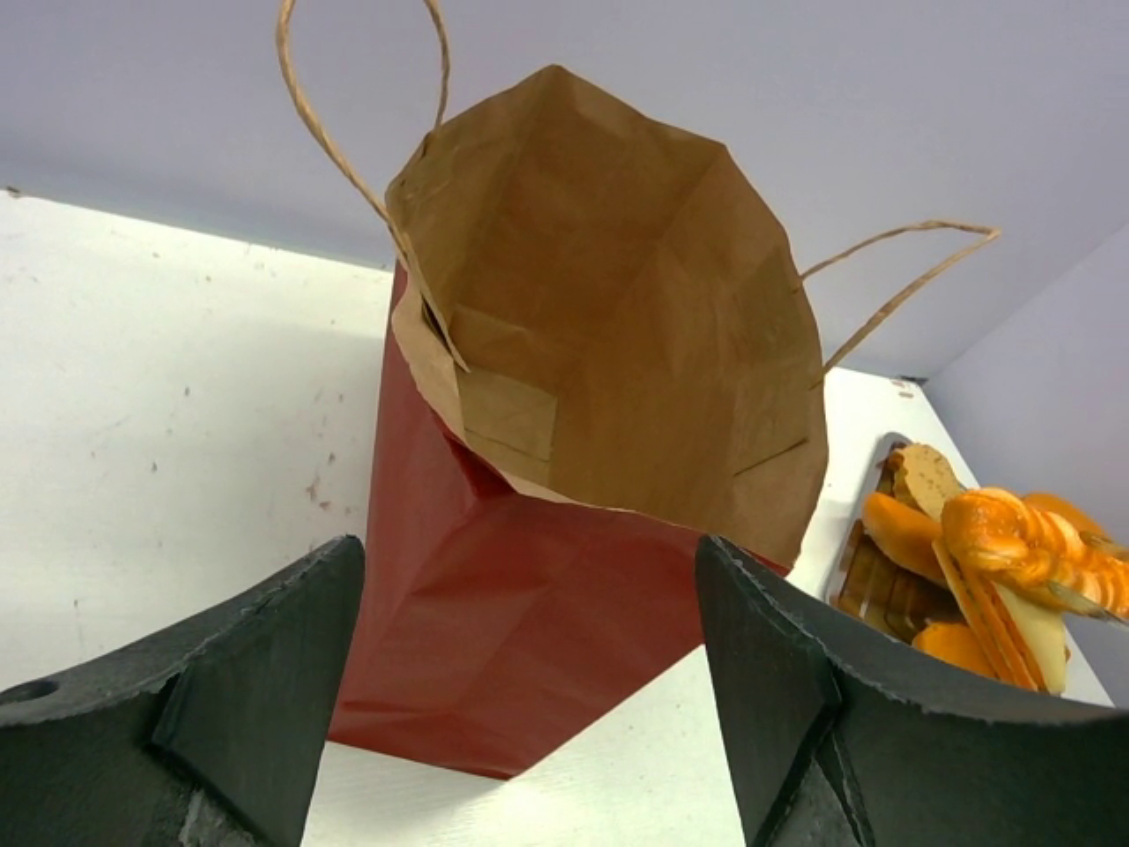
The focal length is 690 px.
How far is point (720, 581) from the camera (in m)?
0.127
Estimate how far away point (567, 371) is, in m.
0.576
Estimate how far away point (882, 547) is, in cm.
65.4
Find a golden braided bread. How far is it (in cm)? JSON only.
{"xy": [1020, 546], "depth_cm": 55.8}
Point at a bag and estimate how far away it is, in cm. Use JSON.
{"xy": [602, 380], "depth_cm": 53.2}
